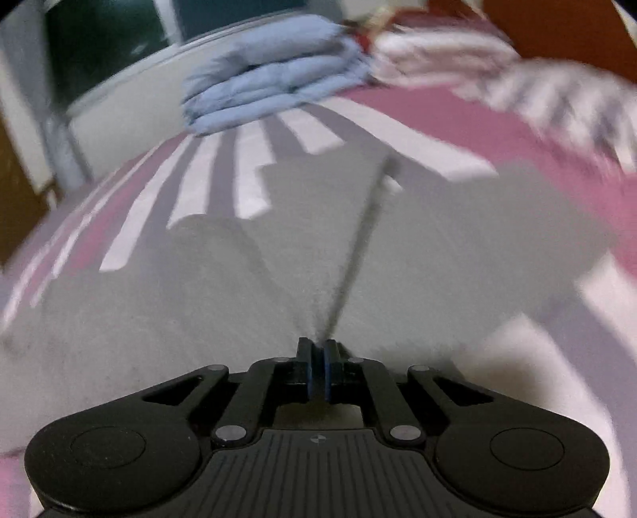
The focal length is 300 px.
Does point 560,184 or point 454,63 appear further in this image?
point 454,63

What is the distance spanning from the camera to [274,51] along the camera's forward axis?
2.089 ft

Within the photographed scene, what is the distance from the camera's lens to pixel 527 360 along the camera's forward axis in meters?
0.132

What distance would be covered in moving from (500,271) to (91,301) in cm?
39.7

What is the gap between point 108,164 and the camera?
136.0cm

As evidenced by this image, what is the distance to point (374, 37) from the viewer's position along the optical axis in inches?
25.00

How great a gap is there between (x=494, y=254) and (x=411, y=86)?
733mm

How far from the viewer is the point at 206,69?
634 mm

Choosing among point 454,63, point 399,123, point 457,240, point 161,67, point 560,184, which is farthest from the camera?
point 161,67

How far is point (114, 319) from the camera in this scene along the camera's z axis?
23.5cm

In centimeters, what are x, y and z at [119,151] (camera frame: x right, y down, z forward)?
(-116.6, -72.9, 134.9)

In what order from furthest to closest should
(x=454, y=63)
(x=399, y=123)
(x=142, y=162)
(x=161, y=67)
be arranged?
(x=161, y=67) > (x=142, y=162) > (x=454, y=63) > (x=399, y=123)

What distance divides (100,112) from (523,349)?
1991mm

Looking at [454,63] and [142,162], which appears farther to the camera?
[142,162]

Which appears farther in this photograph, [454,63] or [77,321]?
[454,63]

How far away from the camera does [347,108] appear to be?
0.579 meters

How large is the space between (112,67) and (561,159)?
78.69 inches

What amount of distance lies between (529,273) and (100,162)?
77.86 inches

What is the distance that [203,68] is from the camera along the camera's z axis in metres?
0.631

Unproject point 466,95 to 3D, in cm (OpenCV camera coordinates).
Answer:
(35.7, -43.2, 55.1)

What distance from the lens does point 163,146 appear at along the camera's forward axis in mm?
886

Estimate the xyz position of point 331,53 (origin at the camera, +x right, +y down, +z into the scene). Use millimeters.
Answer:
(38, -636, 682)

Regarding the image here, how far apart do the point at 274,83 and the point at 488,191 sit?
0.702 m
